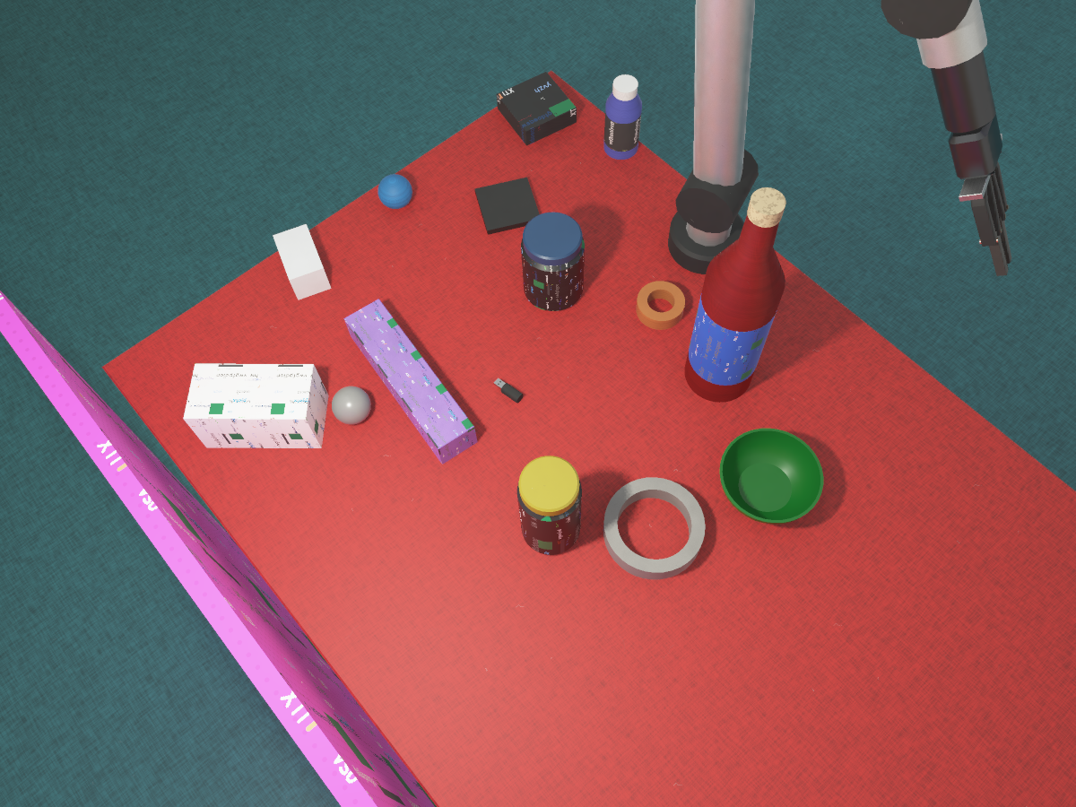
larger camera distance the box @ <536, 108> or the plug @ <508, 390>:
The box
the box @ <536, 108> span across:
85 mm
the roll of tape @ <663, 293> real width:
55 mm
